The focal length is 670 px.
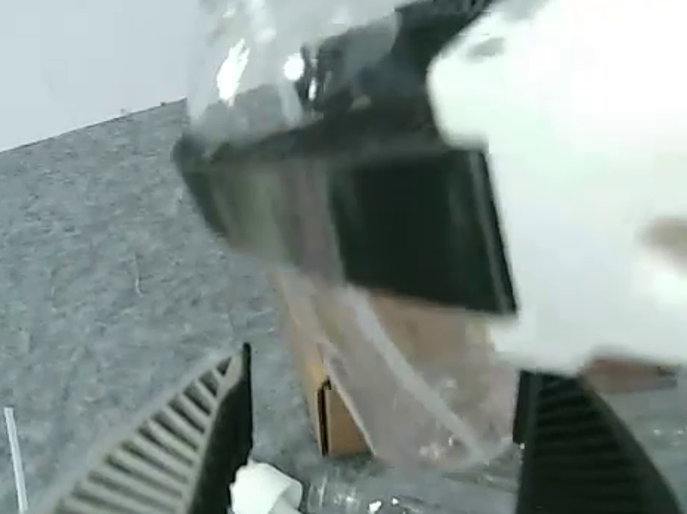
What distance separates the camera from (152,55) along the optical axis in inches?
16.54

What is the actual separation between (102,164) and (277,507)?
0.740 ft

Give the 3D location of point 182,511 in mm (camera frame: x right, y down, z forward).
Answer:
(-20, 32, 84)

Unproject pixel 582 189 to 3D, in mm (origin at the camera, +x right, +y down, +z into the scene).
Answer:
(21, -6, 61)

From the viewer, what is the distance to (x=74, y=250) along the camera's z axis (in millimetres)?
322

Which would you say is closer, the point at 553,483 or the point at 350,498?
the point at 553,483

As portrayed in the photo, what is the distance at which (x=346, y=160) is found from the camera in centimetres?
7.9

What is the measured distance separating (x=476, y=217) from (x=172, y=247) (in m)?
0.269

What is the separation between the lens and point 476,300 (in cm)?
7.4

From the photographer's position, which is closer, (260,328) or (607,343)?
(607,343)

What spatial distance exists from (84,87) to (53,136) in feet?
0.147

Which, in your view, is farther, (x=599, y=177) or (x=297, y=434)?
(x=297, y=434)

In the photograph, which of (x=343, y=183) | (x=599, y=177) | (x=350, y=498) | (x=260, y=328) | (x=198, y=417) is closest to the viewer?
(x=599, y=177)

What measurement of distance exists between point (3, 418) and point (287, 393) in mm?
115

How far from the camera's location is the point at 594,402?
0.105 metres

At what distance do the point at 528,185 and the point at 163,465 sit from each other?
62mm

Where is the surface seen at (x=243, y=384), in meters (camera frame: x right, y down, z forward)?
(-0.018, 0.023, 0.119)

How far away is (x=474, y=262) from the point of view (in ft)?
0.236

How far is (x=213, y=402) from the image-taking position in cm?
10.7

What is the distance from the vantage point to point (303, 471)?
0.806 ft

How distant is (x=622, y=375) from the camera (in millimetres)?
260

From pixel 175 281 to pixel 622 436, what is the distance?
0.793 feet

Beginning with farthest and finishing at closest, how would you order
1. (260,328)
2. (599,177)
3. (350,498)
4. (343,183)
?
(260,328), (350,498), (343,183), (599,177)
